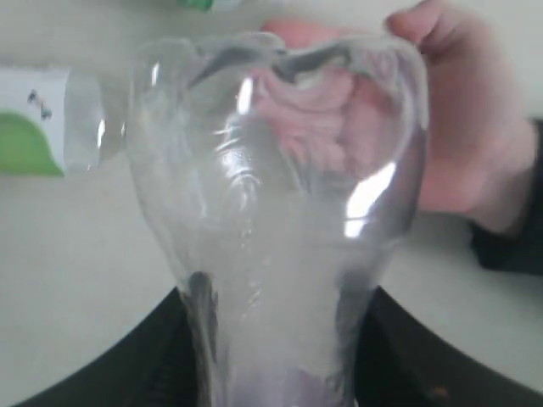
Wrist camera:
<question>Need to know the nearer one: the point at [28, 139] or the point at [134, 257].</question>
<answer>That's the point at [28, 139].</answer>
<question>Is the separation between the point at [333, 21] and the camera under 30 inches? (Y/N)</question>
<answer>Y.</answer>
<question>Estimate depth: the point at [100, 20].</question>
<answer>Somewhere near 11.2 inches.</answer>
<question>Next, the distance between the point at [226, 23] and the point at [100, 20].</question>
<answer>It comes to 3.3 inches.</answer>
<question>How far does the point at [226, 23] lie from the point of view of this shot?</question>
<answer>That's 11.4 inches.</answer>
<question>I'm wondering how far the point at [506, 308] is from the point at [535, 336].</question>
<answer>1.4 inches</answer>
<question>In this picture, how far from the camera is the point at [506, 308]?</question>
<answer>Maybe 13.0 inches.</answer>
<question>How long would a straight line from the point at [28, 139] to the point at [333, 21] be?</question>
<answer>I'd say 8.1 inches.</answer>
